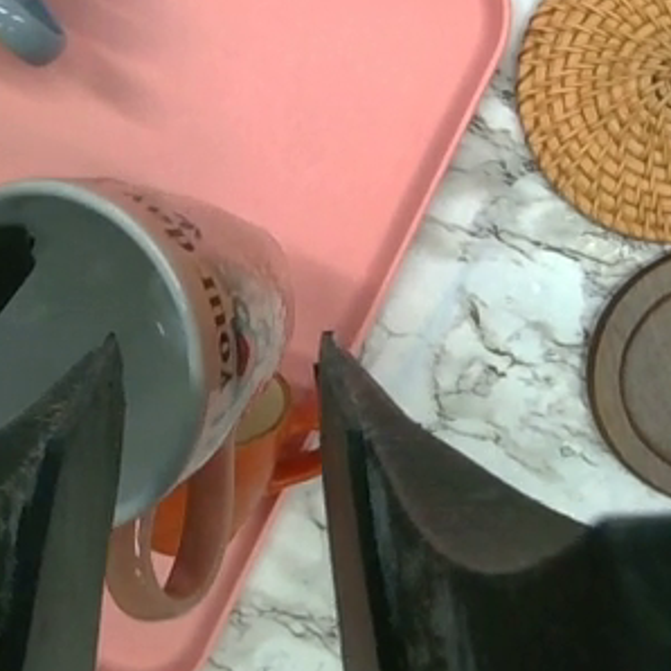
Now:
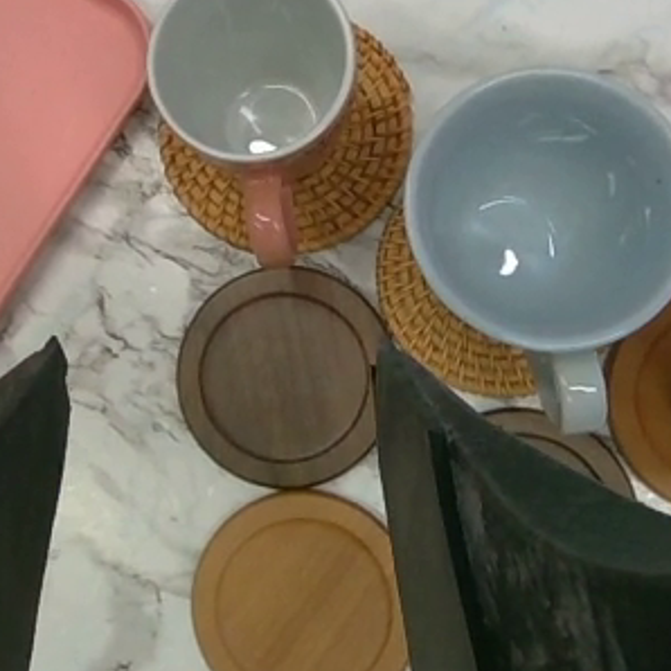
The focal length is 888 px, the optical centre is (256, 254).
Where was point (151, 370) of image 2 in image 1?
[550, 386]
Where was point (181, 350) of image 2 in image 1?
[589, 359]
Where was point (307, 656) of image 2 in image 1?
out of view
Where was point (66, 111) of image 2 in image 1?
[396, 85]
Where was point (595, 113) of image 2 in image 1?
out of view
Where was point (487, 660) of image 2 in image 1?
on the gripper
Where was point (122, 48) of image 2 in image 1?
out of view
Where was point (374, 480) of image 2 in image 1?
out of view
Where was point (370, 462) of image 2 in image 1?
out of view
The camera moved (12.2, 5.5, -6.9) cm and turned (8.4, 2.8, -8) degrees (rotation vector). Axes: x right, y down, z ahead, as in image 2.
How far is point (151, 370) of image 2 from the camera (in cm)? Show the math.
In image 1: (550, 386)
Lens distortion: small
Corrected for the turn = (550, 386) rotated by (-8.4, -2.8, 8) degrees = (482, 558)
Shift in x = 482 - 151 = 331 px
Pixels from centre = 482 - 256 = 226 px
Depth = (focal length * move right - pixels from centre * move ahead) / shift = (888 * 12.2 - 226 * (-6.9)) / 331 = (10833.6 - (-1559.4)) / 331 = 12393 / 331 = 37.4 cm
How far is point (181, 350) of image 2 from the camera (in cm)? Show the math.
In image 1: (589, 359)
Lens distortion: small
Corrected for the turn = (589, 359) rotated by (-8.4, -2.8, 8) degrees = (523, 535)
Shift in x = 523 - 181 = 342 px
Pixels from centre = 523 - 256 = 267 px
Depth = (focal length * move right - pixels from centre * move ahead) / shift = (888 * 12.2 - 267 * (-6.9)) / 342 = (10833.6 - (-1842.3)) / 342 = 12675.9 / 342 = 37.1 cm
